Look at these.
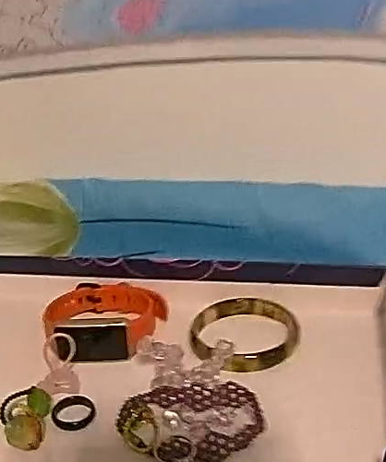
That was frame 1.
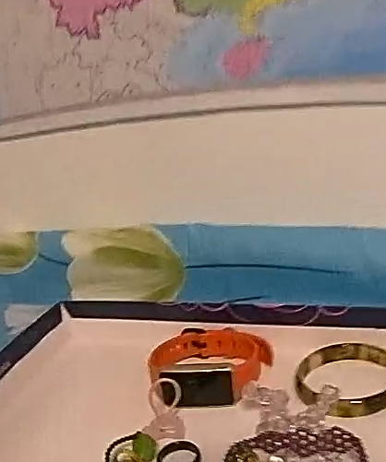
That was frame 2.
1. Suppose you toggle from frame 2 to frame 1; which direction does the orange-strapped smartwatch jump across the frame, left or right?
left
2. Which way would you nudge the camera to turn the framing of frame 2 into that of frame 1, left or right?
right
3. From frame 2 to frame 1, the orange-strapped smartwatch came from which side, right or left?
right
